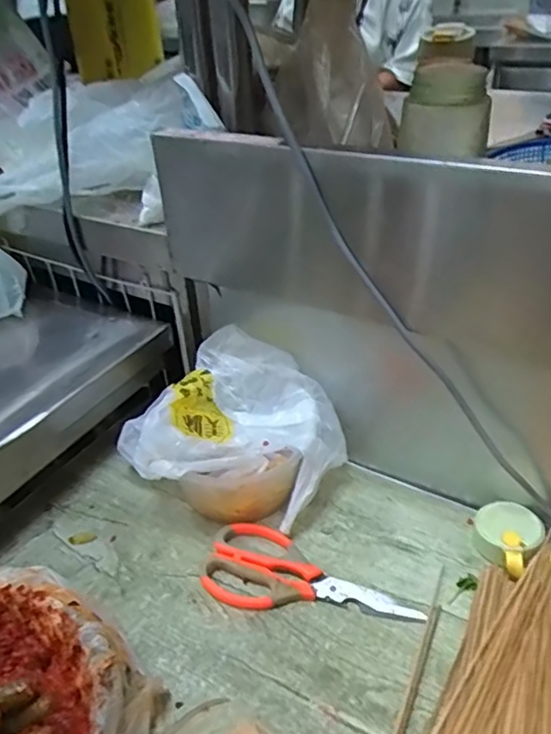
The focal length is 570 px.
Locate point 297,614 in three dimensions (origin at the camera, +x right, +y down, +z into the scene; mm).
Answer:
(20, 222, 514)

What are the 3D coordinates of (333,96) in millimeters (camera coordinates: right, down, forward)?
(58, -271, 572)

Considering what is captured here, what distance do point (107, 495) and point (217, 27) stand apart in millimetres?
494

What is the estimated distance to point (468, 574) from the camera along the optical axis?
534 mm

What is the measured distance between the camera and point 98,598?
53.9 centimetres

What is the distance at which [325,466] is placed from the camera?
58.2 cm

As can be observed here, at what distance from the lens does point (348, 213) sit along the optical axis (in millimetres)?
480

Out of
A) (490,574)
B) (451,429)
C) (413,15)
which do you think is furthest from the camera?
(413,15)

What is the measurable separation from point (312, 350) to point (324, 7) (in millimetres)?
344

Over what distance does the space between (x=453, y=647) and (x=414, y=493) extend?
171 mm

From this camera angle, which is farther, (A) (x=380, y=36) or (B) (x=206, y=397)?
(A) (x=380, y=36)

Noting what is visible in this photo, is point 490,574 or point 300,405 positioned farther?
point 300,405

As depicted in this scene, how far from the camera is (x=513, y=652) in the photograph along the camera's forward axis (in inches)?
18.26

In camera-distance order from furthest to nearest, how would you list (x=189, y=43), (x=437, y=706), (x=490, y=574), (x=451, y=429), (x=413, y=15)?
(x=413, y=15) → (x=451, y=429) → (x=189, y=43) → (x=490, y=574) → (x=437, y=706)

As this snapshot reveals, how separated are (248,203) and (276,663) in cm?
56.9

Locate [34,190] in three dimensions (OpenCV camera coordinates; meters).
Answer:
(-0.280, -0.205, 0.666)

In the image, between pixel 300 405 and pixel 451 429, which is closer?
pixel 300 405

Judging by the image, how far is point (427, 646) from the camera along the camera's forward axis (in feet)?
1.59

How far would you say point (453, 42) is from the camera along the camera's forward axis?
0.85m

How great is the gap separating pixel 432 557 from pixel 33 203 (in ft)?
1.96

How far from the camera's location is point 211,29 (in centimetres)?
55.3

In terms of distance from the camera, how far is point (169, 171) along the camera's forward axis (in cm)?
59.3

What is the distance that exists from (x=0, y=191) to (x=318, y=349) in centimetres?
42.1
